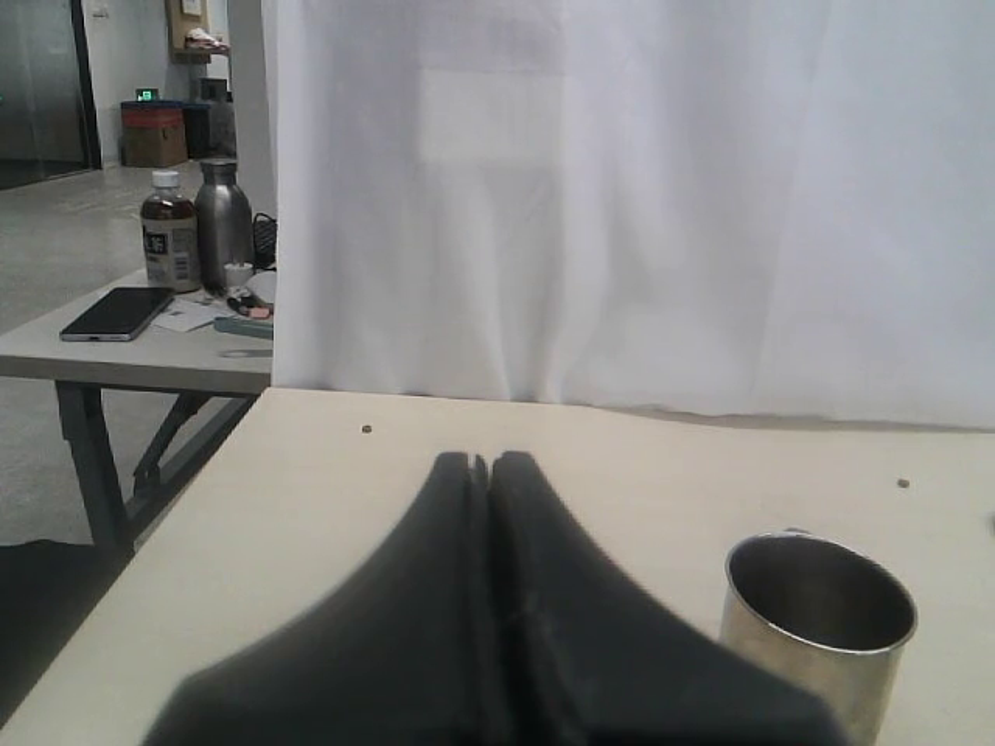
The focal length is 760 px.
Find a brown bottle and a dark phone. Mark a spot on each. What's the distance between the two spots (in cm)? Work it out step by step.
Brown bottle: at (171, 260), depth ≈ 103.0 cm
Dark phone: at (118, 317), depth ≈ 90.9 cm
Gap across the image ≈ 8.1 cm
Depth gap = 103.0 - 90.9 = 12.1 cm
Distance = √(gap across the image² + depth gap²) = √(8.1² + 12.1²) = 14.6 cm
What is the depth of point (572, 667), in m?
0.060
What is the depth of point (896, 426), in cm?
70.1
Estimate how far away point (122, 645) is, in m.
0.414
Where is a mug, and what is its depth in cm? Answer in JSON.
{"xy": [816, 613], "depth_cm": 39.6}
